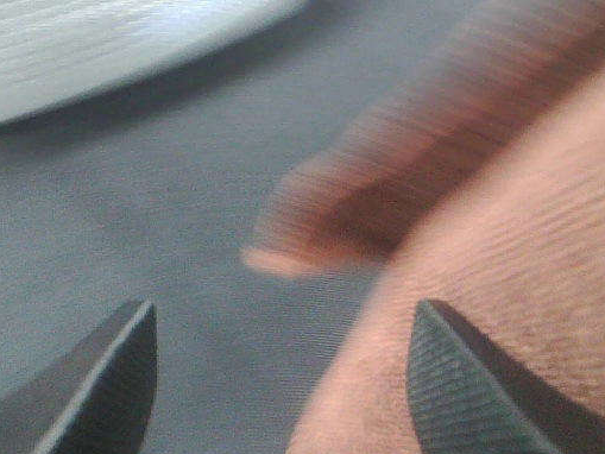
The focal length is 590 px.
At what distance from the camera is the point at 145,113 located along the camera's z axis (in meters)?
0.384

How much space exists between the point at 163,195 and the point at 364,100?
179 mm

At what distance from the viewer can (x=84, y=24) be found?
0.325m

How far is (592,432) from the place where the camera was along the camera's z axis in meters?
0.080

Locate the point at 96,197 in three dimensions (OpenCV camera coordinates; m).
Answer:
(-0.119, -0.017, 0.341)

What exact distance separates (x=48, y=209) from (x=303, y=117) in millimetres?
183

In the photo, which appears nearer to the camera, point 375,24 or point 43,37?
point 43,37

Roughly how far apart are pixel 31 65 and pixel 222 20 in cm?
15.5

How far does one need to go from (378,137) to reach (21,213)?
0.806 feet

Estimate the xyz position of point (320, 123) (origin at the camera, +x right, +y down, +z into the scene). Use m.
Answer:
(0.013, -0.075, 0.422)

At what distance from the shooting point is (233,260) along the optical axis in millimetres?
345

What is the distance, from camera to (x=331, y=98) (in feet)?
1.437

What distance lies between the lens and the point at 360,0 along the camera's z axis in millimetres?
512

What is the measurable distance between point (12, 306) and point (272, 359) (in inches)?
5.33

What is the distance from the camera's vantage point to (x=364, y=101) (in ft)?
1.470

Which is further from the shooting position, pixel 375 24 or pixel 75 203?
pixel 375 24

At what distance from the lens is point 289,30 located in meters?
0.468

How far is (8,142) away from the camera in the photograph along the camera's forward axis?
13.61 inches

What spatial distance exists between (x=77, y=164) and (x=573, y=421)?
1.057ft

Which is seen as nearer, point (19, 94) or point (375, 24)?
point (19, 94)

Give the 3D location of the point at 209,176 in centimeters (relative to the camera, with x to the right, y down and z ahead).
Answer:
(-5.8, -3.2, 36.9)
